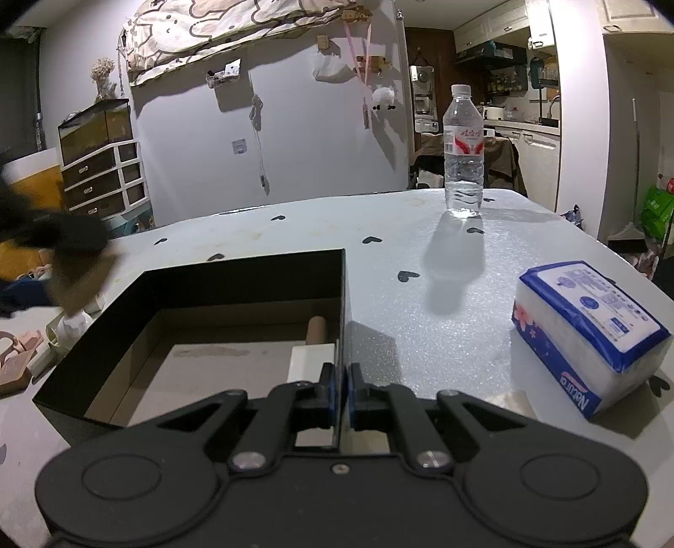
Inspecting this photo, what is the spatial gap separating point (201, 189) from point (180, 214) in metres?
0.15

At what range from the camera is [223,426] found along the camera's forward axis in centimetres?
6.7

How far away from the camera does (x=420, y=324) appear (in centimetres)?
26.4

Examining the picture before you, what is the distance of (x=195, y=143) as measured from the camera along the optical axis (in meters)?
1.07

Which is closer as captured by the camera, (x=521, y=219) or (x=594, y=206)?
(x=521, y=219)

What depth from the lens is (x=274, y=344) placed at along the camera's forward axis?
0.26 meters

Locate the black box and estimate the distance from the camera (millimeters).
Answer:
[236, 278], 260 millimeters

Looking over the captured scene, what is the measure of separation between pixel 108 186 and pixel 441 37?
3299mm

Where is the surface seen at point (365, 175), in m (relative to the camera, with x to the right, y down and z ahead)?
(0.087, -0.462, 1.175)

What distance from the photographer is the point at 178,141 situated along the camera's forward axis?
106.0 centimetres

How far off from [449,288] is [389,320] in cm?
8.2

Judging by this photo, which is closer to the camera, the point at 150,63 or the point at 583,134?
the point at 150,63

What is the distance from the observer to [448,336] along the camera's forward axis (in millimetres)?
247

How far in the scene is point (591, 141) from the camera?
1107mm

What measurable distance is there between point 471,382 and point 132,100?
1513mm

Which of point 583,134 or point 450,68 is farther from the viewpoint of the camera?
point 450,68

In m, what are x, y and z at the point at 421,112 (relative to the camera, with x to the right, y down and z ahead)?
(0.810, -1.885, 2.838)

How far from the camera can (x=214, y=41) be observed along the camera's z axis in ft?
2.71
